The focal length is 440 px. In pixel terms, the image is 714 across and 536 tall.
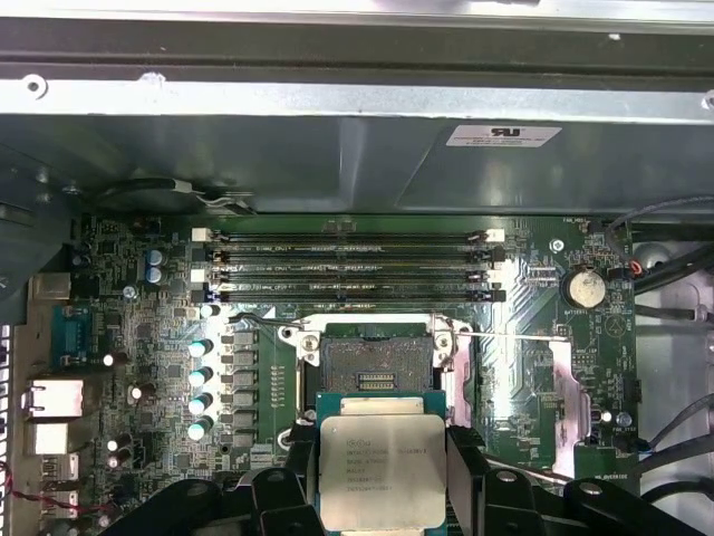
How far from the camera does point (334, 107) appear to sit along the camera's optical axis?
8.9 centimetres

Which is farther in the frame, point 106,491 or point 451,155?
point 106,491

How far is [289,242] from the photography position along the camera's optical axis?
0.235m

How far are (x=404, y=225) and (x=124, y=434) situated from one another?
18.1 cm

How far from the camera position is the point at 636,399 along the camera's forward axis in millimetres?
235

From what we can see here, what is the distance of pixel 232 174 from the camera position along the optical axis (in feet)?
0.567

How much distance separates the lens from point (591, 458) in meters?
0.237

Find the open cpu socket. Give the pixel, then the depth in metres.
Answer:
(374,362), 0.231 metres

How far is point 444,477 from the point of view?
0.149m

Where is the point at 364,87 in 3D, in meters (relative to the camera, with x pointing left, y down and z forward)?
(-0.002, -0.038, 0.089)

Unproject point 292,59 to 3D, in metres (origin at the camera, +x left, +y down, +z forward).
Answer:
(0.012, -0.043, 0.088)

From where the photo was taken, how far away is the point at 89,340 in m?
0.229

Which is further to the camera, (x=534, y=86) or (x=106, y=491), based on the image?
(x=106, y=491)

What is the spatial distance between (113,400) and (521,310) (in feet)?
0.726

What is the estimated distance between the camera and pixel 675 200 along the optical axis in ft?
0.665

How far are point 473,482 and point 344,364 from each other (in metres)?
0.121

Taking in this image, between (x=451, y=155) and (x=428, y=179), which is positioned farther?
(x=428, y=179)

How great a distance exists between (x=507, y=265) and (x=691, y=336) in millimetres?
123
